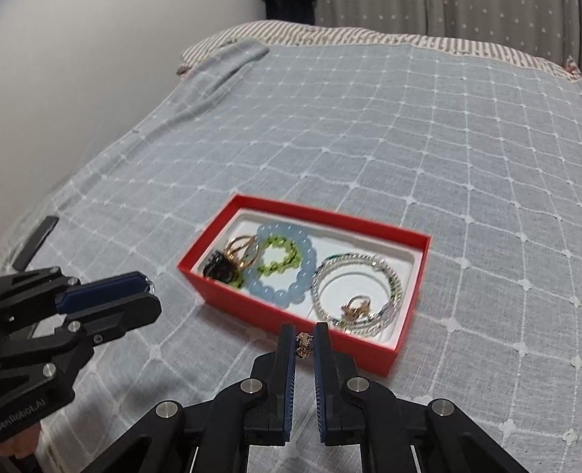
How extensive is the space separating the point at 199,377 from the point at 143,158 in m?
0.541

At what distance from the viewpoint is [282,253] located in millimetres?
222

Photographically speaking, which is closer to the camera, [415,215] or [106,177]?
[415,215]

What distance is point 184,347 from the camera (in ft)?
0.702

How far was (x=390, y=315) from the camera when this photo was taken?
16.7 centimetres

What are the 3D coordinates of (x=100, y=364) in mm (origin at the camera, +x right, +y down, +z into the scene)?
(-200, 125, 211)

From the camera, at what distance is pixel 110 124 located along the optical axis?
1217 mm

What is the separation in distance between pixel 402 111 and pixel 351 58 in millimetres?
312

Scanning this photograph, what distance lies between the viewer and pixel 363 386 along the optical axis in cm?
6.0

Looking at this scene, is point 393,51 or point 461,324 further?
point 393,51

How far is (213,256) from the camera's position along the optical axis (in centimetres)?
21.6

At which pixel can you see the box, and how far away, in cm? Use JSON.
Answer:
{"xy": [268, 306], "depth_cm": 17.0}

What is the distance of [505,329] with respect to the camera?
170 mm

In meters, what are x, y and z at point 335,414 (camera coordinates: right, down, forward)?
(0.010, 0.042, 0.055)

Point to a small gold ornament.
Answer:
(304, 346)

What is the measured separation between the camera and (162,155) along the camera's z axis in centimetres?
53.8

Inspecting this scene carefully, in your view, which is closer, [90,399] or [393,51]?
[90,399]

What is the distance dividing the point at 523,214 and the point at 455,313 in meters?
0.194

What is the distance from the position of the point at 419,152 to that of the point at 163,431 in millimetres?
438
